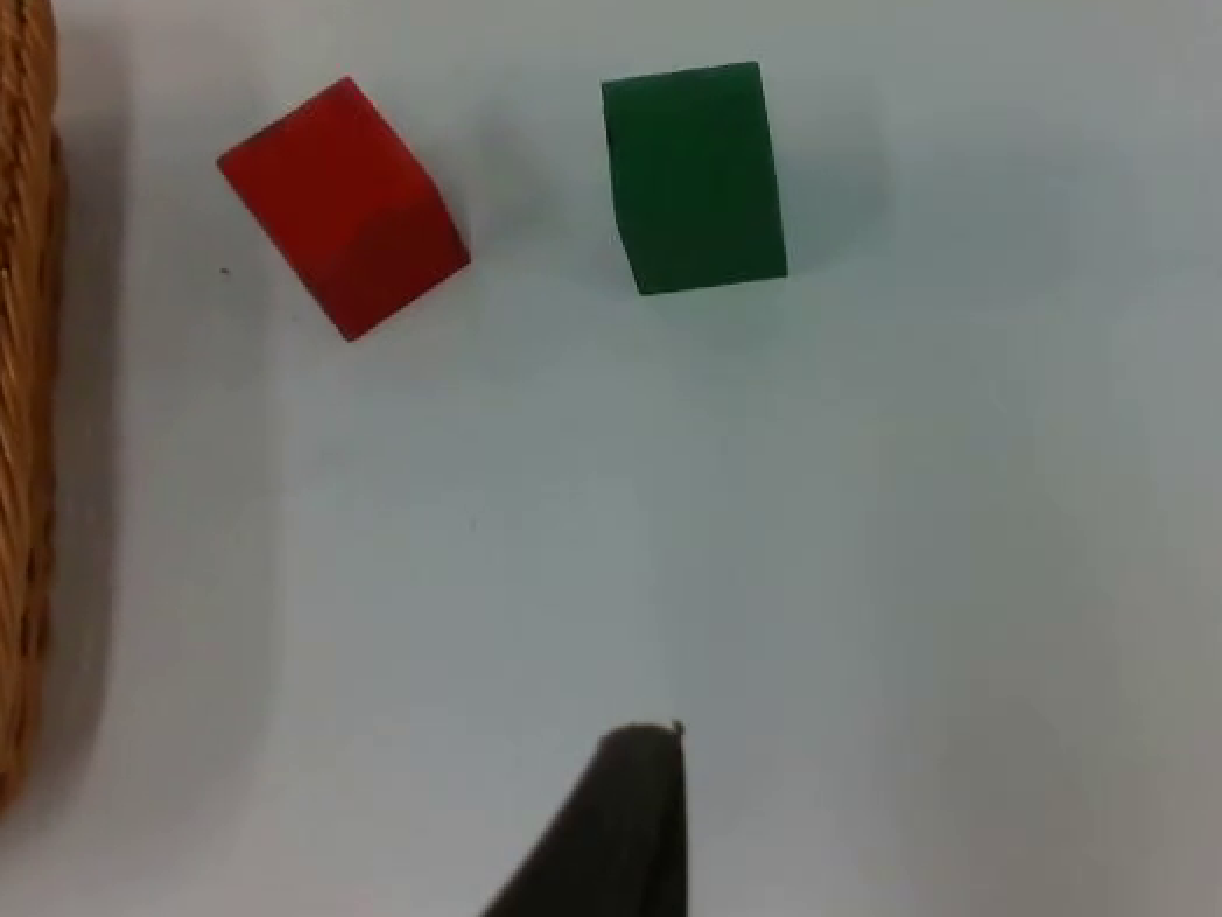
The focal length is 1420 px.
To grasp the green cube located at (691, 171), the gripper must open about 0.049 m.
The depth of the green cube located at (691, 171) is 0.417 m.
